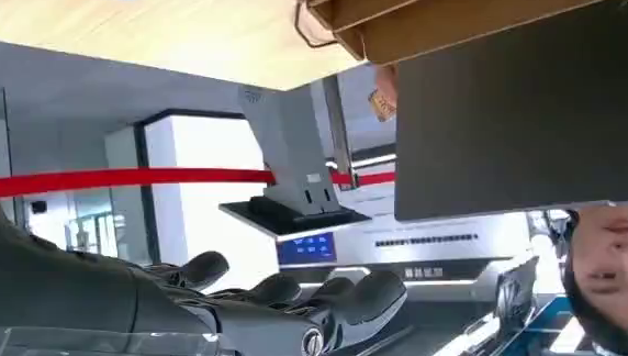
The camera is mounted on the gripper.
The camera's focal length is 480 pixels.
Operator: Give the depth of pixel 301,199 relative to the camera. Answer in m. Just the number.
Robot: 1.602
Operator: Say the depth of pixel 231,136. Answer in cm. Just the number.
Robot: 379.3
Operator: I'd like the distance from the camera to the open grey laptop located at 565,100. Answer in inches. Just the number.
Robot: 11.9
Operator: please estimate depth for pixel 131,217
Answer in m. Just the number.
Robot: 3.903
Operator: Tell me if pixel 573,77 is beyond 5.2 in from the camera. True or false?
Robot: True.
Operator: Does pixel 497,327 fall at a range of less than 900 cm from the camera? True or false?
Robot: True.
